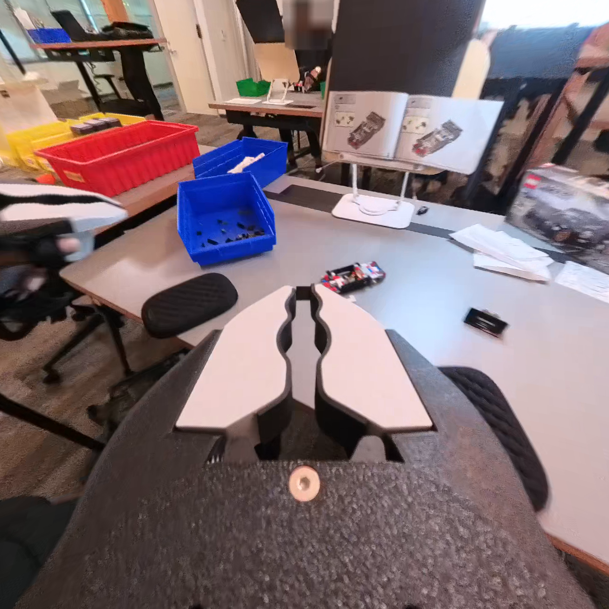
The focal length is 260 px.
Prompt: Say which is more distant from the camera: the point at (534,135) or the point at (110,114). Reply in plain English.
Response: The farther one is the point at (534,135).

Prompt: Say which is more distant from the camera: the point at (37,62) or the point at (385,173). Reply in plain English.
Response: The farther one is the point at (37,62).

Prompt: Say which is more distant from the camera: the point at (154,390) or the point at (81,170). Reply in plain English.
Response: The farther one is the point at (81,170).

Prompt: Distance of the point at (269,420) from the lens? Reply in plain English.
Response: Maybe 0.069 m.

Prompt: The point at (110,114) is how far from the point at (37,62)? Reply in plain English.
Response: Around 6.575 m.

